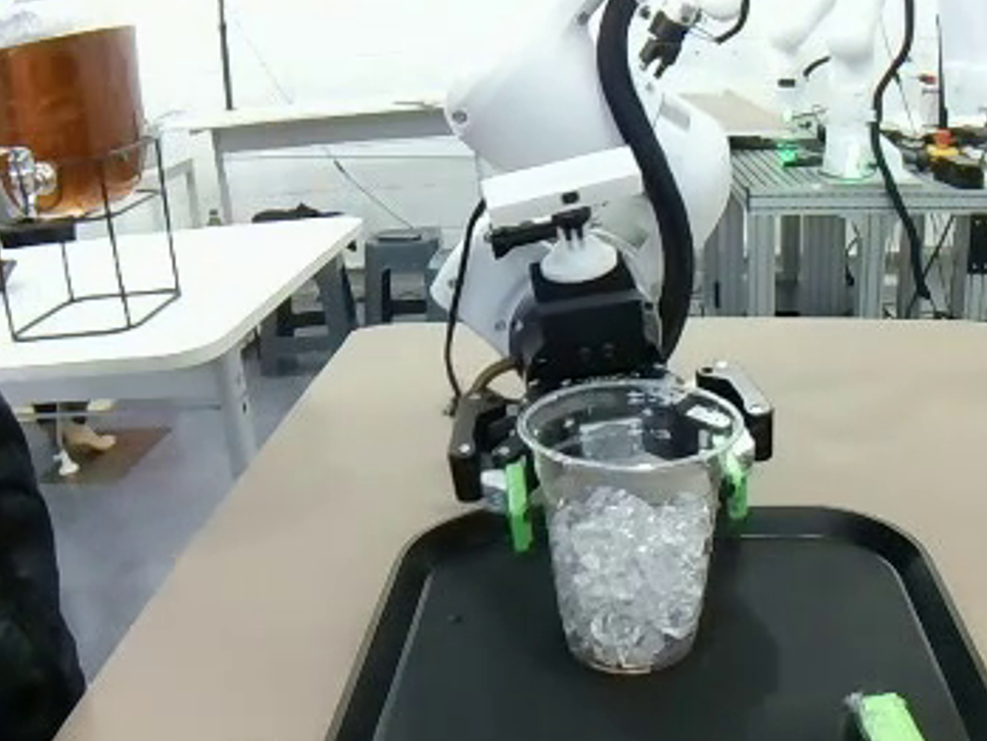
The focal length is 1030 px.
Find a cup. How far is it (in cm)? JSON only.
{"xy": [615, 490], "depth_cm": 39.6}
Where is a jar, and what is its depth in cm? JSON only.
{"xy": [57, 38], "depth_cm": 82.6}
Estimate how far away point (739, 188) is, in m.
2.34
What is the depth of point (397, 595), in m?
0.48
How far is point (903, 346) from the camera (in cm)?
80.6
